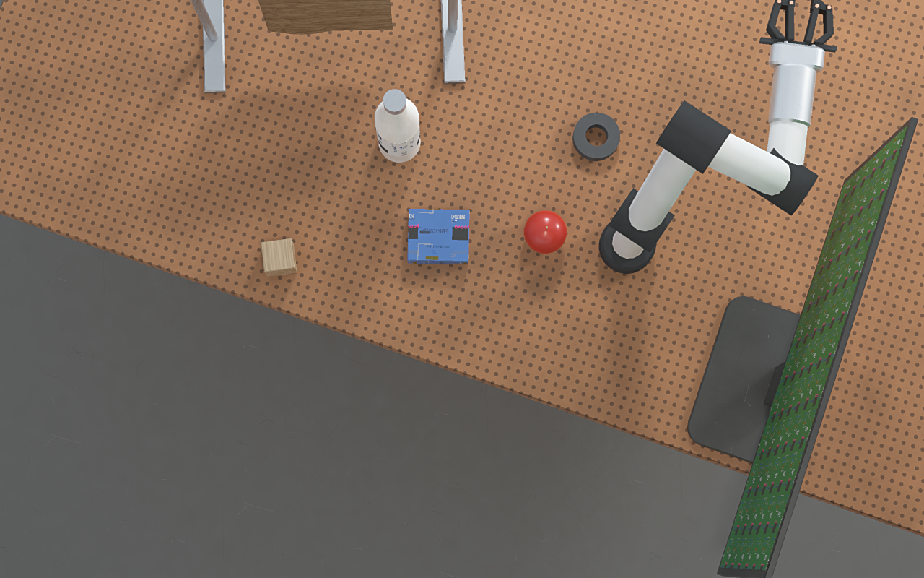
Operator: How far is the bottle at (398, 127) from where the picture was taken? Round it. Answer in a sentence.
Robot: The camera is 2.3m from the bottle at (398, 127).
Operator: closer to camera: the monitor at (805, 373) or the box at (438, 236)? Answer in a sentence.
Robot: It's the monitor.
Operator: Report the depth value at the spot at pixel (821, 447). Round it. Tell me briefly.
Robot: Roughly 2.4m.
Operator: Depth estimate for the cube at (279, 257), please. Round it. Tell me briefly.
Robot: Roughly 2.4m.
Operator: Depth estimate for the spot at pixel (168, 63), please. Round it. Tell me briefly.
Robot: Looks like 2.5m.
Operator: From the box at (438, 236), how far is the cube at (279, 257)? Round it. Tell me briefly.
Robot: Just about 0.2m.
Operator: How far away does the spot at pixel (327, 24) sit from the point where this was shot? Round it. Tell me briefly.
Robot: Roughly 2.4m from the viewpoint.
Operator: From the camera, how far is the spot at pixel (763, 351)? Round it. Tell me briefly.
Robot: About 2.4m from the camera.
